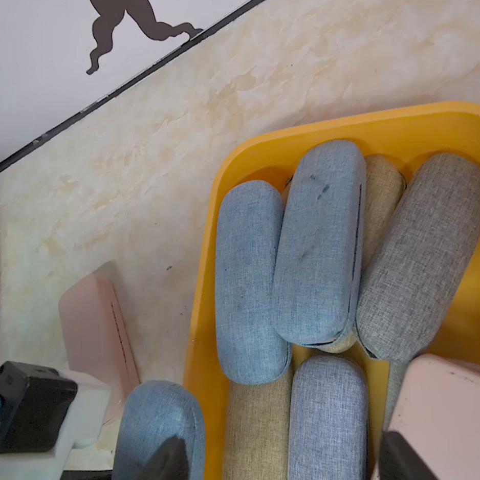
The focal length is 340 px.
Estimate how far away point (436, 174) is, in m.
0.269
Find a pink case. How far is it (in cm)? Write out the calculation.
Pixel: (95, 333)
Opposite edges: (67, 357), (127, 340)
Apparent size = √((127 − 67)² + (357 − 340)²) = 62 px
Real size ≈ 7.9 cm
Depth = focal length × real size ÷ apparent size = 340 × 7.9 ÷ 62 = 43.3 cm
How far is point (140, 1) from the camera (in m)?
0.479
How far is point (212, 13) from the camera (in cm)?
50.7
